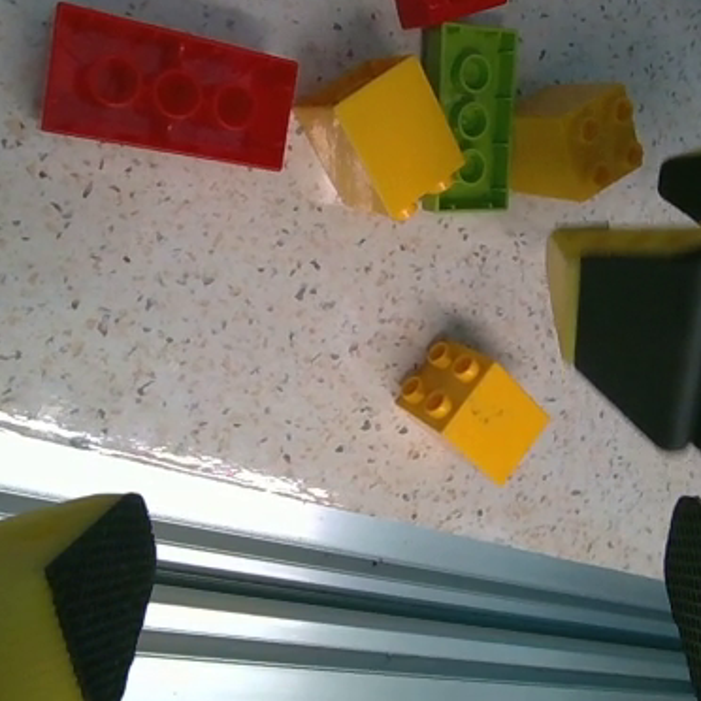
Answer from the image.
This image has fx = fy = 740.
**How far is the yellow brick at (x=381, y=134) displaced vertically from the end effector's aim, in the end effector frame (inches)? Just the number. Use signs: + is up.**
+0.3

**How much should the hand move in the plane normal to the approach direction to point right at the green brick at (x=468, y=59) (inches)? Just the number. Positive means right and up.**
(+0.7, +0.9)

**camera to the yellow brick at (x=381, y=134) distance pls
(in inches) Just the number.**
8.5

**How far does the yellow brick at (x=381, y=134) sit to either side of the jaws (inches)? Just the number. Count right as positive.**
-0.4

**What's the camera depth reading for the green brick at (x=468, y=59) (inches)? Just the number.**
9.8

